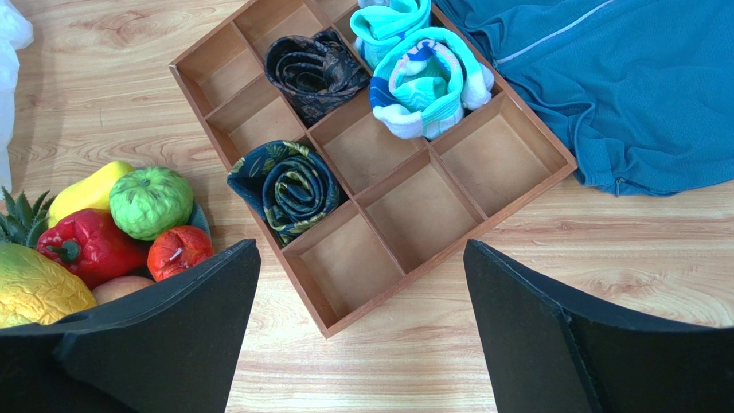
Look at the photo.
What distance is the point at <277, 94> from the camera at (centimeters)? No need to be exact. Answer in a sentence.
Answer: The range from the camera to the point at <277, 94> is 42 centimeters.
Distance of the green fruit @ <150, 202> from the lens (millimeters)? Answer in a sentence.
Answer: Seen from the camera, the green fruit @ <150, 202> lies at a depth of 341 millimeters.
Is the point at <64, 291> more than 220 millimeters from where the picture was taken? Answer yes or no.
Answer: yes
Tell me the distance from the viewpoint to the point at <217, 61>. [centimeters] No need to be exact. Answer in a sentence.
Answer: The point at <217, 61> appears at a camera distance of 44 centimeters.
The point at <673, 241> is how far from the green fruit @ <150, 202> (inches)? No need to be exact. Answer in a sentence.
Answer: As the crow flies, the green fruit @ <150, 202> to the point at <673, 241> is 18 inches.
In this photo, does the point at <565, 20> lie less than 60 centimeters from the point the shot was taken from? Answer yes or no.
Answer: yes
